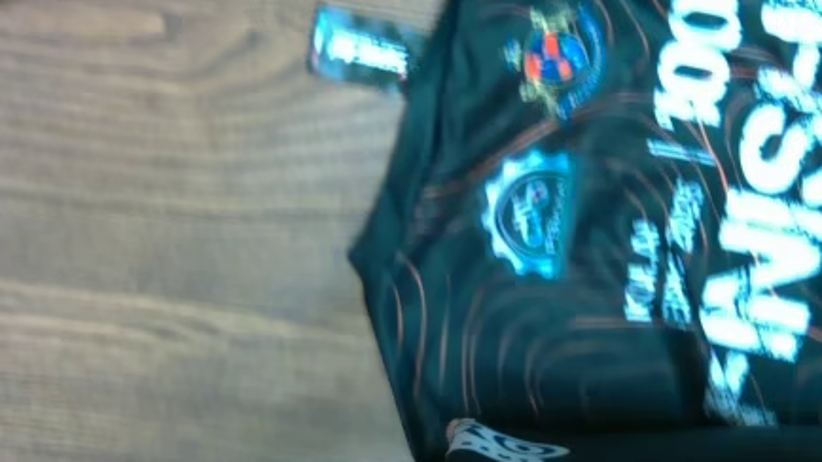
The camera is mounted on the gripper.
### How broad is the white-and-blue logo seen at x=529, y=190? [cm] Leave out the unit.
4.0

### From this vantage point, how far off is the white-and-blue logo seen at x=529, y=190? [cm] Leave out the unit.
27.9

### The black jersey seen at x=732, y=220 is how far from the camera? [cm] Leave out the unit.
28.5

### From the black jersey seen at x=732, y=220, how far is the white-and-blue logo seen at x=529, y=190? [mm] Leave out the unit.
96

